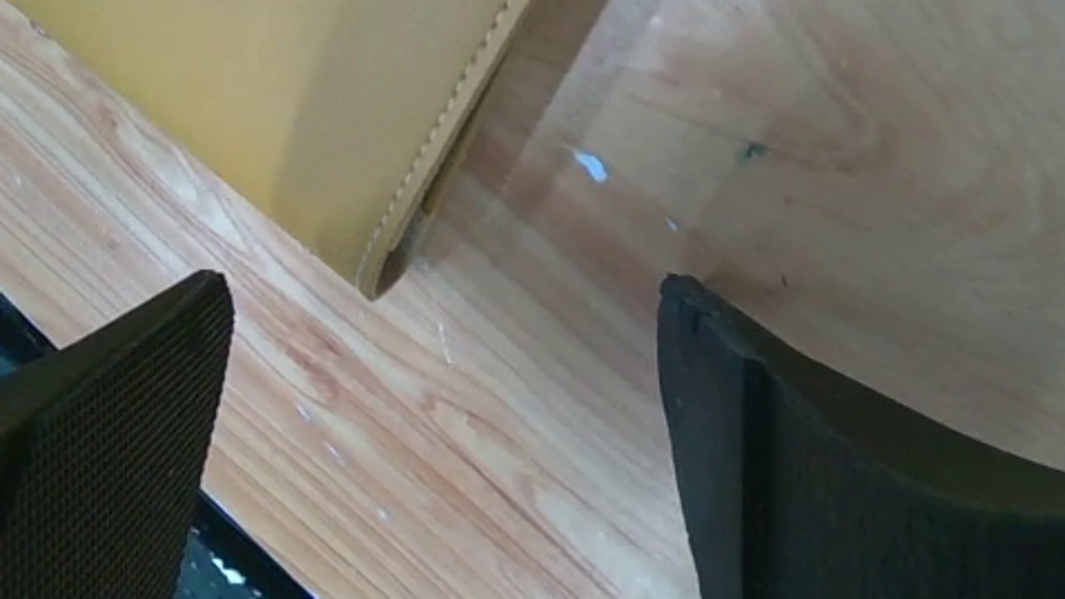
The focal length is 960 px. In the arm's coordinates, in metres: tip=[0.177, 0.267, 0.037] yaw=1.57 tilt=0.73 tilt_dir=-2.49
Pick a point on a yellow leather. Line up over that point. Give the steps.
Yellow leather: pixel (297, 30)
Going straight down, the gripper lands at: (506, 255)
Gap right in the image ≈ -0.025 m
Gap up in the image ≈ 0.040 m
Image right, in the arm's axes = (cos(yaw), sin(yaw)) = (cos(1.57), sin(1.57)) = (0.001, 1.000)
Image up, in the arm's axes = (-sin(yaw), cos(yaw)) = (-1.000, 0.001)
Move = gap right × image right + gap up × image up = -0.025 × (0.001, 1.000) + 0.040 × (-1.000, 0.001) = (-0.040, -0.025) m
Goal = tip + move = (0.177, 0.267) + (-0.040, -0.025) = (0.137, 0.242) m
Distance to move = √((-0.040)² + (-0.025)²) = 0.047 m
Already lined up (within 0.02 m)? 0.047 ≥ 0.02, so no
